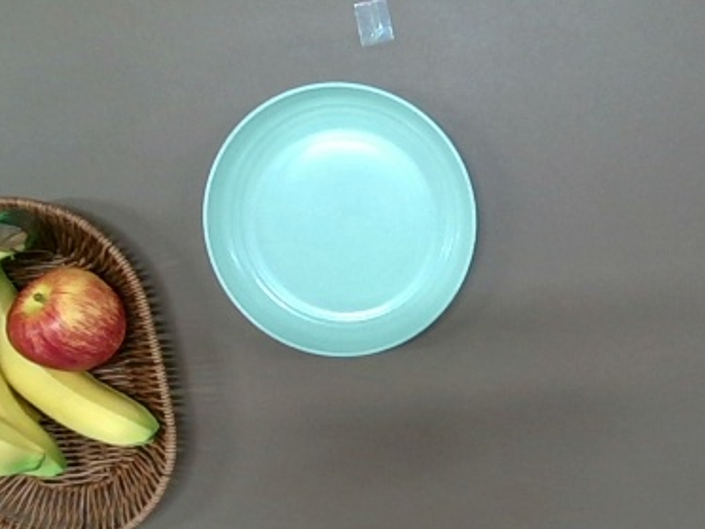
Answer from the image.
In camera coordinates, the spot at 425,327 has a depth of 53.5 cm.
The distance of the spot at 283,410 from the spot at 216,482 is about 8.6 cm.
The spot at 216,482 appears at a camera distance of 60.3 cm.
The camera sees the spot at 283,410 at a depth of 58.6 cm.
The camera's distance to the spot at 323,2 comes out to 53.7 cm.
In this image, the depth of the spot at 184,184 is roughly 57.0 cm.
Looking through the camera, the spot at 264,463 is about 59.5 cm away.
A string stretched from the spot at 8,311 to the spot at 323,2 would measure 31.5 cm.
